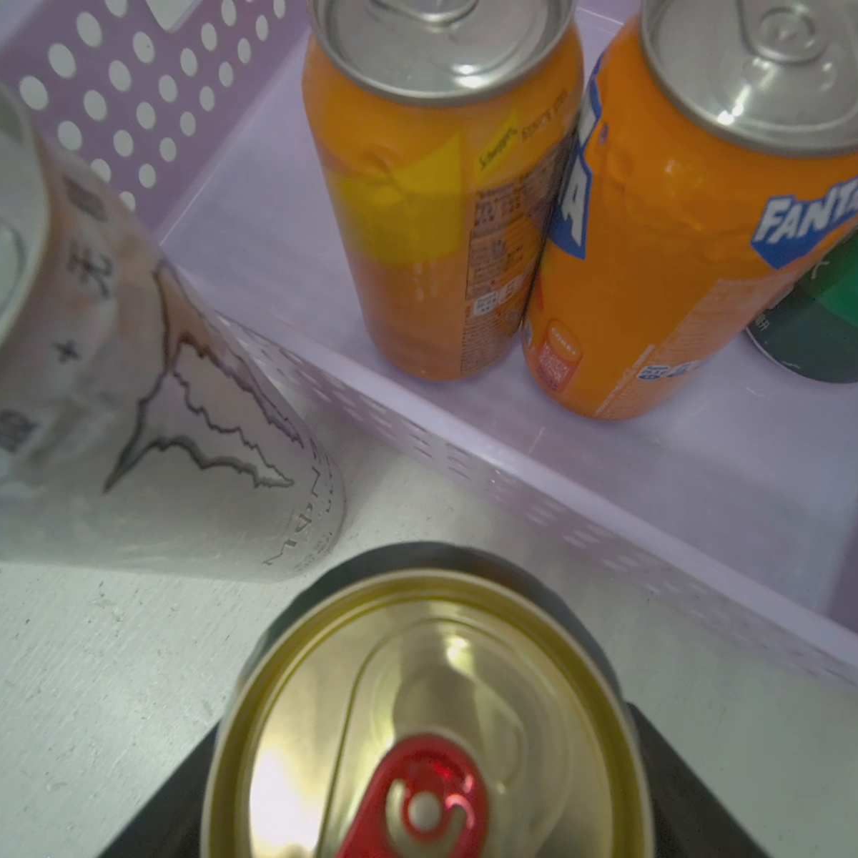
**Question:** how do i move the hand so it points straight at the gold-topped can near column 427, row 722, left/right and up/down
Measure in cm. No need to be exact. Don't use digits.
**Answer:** zero centimetres to the right, three centimetres up

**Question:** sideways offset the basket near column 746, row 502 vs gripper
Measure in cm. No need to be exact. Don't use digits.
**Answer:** thirteen centimetres to the right

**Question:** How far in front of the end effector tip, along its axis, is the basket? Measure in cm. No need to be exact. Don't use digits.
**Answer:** nine centimetres

